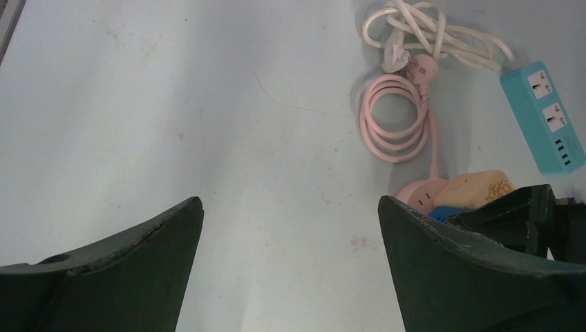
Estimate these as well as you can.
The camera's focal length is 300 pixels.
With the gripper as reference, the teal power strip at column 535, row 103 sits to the right.
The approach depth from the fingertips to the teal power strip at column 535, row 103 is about 24 cm.
